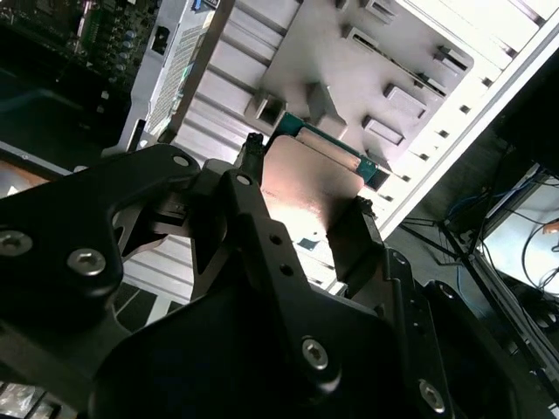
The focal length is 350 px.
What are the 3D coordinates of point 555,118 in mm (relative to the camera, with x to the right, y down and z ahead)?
(899, -291, 1111)

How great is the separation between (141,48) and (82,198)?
393mm

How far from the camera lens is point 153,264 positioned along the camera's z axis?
0.610 metres

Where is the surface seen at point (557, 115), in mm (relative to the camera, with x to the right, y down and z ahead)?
(906, -299, 1109)

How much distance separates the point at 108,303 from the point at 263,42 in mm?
414

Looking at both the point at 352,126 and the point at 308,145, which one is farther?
the point at 352,126

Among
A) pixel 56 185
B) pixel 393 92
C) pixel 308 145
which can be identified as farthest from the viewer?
pixel 393 92

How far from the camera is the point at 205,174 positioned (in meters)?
0.113

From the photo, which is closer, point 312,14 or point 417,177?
point 312,14

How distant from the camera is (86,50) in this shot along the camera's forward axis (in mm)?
401

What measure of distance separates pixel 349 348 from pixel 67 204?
6.7 cm

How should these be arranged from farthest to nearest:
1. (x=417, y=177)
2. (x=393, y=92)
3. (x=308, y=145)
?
(x=417, y=177) > (x=393, y=92) > (x=308, y=145)

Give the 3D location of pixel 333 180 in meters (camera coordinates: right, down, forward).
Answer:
(0.022, -0.011, 0.141)

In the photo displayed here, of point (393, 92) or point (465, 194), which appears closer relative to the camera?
point (393, 92)

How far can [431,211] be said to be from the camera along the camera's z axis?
1.527m

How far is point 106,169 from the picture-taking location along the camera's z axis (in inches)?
3.41

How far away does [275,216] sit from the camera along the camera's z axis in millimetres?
149

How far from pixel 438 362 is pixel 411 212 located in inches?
61.39

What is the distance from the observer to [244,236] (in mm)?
87

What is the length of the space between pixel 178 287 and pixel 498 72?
59.7 centimetres

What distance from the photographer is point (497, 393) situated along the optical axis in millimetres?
87

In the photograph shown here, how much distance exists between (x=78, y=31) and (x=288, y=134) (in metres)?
0.384

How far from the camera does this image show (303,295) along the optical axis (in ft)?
0.243
